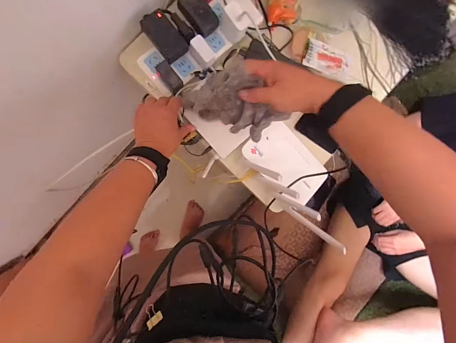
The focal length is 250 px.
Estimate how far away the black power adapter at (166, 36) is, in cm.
49.0
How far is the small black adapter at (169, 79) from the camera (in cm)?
49.4
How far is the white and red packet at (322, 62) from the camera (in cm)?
58.6
